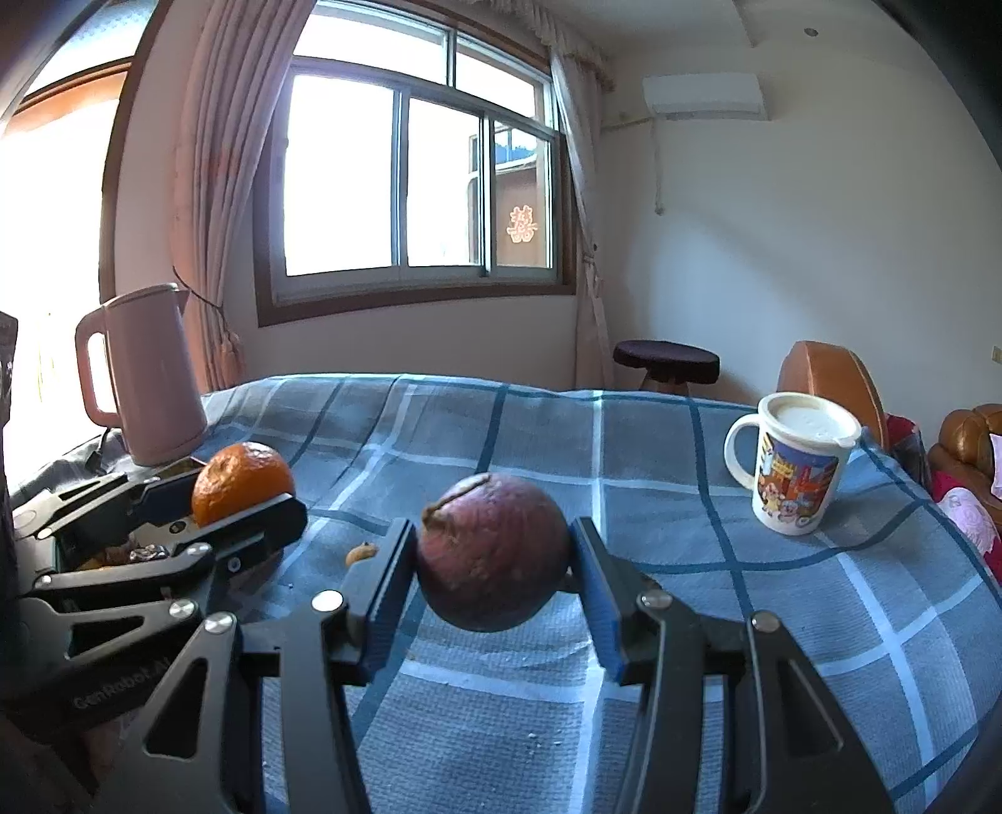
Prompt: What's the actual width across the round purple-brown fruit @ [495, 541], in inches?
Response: 1.7 inches

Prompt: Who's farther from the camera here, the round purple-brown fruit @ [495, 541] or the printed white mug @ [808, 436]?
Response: the printed white mug

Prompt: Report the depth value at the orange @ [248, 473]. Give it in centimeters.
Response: 12.0 centimeters

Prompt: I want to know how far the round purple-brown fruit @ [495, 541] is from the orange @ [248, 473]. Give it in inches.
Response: 3.7 inches

